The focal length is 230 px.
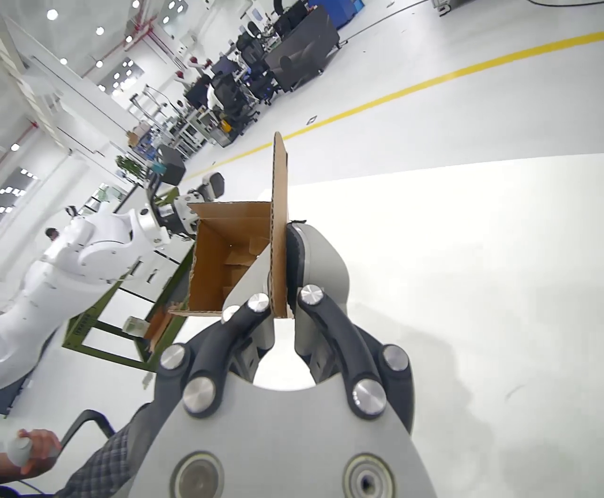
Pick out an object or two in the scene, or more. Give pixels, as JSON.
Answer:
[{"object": "carton", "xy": [226, 253]}]

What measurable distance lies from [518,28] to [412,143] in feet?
3.73

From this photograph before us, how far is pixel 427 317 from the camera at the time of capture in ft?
0.90

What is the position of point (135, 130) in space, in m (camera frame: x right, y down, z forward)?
(-2.873, -1.882, 3.893)

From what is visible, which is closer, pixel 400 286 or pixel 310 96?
pixel 400 286

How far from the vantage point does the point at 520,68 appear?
1.11 meters

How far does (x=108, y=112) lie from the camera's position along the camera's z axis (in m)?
3.68

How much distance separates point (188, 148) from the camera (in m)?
4.33

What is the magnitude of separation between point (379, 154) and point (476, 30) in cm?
131.9

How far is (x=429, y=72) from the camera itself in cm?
160.0

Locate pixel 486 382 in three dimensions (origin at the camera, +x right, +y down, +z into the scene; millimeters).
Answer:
(191, 147, 206)

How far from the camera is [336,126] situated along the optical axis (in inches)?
78.78

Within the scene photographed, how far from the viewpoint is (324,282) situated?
0.321 ft

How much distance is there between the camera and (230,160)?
3.32 metres

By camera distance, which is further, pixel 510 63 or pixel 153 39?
pixel 153 39

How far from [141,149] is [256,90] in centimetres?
237.4

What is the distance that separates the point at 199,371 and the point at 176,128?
15.985 feet

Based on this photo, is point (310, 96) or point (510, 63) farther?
point (310, 96)
